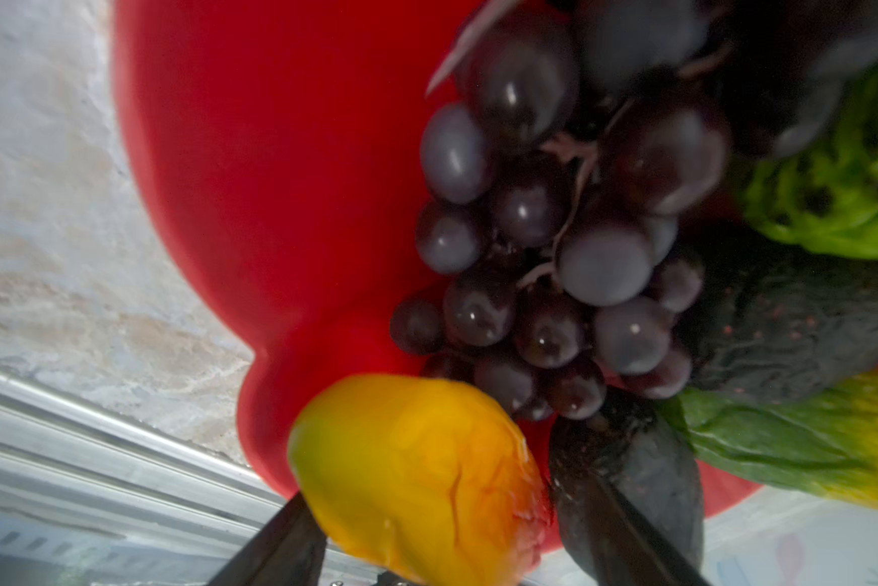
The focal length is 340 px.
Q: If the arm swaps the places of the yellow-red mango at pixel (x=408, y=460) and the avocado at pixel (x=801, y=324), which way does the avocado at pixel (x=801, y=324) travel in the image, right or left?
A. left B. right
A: A. left
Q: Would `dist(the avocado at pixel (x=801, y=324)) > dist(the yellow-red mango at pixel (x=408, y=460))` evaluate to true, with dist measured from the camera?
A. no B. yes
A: B. yes
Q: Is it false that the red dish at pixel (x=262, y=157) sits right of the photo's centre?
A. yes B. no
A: A. yes
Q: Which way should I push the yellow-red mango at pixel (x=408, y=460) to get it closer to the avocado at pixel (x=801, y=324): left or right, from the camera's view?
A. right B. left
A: A. right
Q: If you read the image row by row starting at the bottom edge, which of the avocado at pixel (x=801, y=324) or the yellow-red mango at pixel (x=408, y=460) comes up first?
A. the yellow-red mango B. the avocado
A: A. the yellow-red mango
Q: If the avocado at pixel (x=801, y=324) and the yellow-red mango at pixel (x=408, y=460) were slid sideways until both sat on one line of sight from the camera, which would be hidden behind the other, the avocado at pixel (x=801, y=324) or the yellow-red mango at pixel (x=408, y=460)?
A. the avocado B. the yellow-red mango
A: A. the avocado
